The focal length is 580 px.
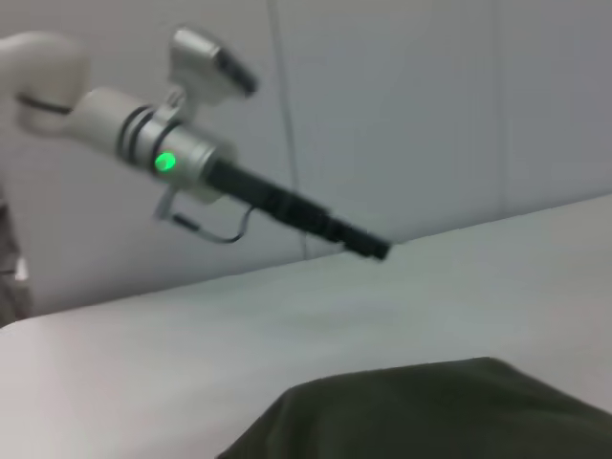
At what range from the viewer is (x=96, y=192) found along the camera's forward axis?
796 millimetres

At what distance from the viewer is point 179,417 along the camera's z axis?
1.629ft

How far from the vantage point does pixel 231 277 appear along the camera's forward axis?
0.854 meters

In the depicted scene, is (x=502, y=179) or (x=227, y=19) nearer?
(x=227, y=19)

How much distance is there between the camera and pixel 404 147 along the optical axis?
935 mm

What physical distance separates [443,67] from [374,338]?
0.514 metres

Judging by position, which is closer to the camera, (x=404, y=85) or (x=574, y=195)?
(x=404, y=85)

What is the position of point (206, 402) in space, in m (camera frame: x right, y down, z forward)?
(-0.093, 0.151, 0.515)

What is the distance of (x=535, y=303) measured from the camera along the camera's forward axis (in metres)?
0.650

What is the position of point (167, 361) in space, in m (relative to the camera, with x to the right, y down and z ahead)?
(-0.149, 0.135, 0.602)

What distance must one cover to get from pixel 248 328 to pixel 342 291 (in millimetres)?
146

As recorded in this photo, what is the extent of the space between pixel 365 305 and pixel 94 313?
359 mm

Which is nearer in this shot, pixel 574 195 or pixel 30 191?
pixel 30 191

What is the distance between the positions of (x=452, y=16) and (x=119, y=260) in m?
0.629

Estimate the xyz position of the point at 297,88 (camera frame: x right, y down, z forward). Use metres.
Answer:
(-0.020, -0.210, 0.854)

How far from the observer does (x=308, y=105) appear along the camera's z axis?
0.865m

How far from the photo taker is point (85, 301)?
82.3cm

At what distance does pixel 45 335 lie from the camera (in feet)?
2.325

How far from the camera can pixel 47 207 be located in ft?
2.563

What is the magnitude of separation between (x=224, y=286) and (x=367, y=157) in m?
0.304

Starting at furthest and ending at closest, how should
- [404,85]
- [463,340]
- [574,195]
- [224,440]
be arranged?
[574,195] > [404,85] > [463,340] > [224,440]

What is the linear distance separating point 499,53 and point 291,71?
14.25 inches

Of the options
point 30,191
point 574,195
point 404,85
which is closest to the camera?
point 30,191
